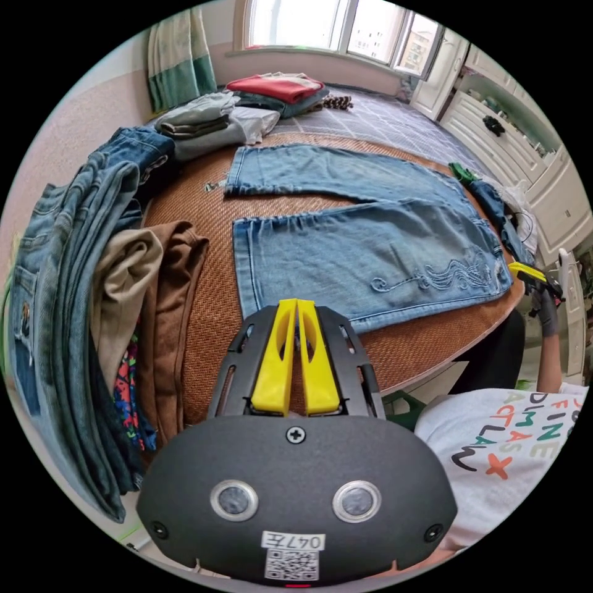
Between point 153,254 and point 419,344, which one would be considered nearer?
point 153,254

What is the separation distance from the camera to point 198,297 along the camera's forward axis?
37.3cm

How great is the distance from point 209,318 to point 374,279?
0.39 meters

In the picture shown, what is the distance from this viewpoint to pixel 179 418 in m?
0.29

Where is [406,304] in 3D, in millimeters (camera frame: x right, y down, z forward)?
(260, 6, 369)

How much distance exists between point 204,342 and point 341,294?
328 millimetres

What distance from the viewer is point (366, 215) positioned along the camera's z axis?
1.373ft

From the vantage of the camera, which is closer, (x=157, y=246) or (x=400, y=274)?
(x=157, y=246)

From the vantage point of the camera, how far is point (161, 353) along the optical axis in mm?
304

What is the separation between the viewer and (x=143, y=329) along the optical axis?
271 millimetres

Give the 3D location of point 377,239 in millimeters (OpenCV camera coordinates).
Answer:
(206, -159, 406)

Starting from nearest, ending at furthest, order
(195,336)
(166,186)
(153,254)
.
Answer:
(153,254), (195,336), (166,186)

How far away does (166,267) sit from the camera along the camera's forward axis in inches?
13.69

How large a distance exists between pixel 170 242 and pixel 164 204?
0.919 ft

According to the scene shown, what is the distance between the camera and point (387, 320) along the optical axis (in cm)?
36.2

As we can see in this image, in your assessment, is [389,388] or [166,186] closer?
[389,388]

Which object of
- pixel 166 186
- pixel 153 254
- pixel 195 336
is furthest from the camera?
pixel 166 186

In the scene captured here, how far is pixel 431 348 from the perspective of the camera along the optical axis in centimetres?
37.5

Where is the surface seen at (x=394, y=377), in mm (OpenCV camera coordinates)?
(243, 189, 375)

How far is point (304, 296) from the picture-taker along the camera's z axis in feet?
1.23

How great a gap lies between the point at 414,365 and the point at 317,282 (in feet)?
1.09

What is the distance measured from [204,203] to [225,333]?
40.6cm

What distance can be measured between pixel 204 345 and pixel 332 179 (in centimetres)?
56.6
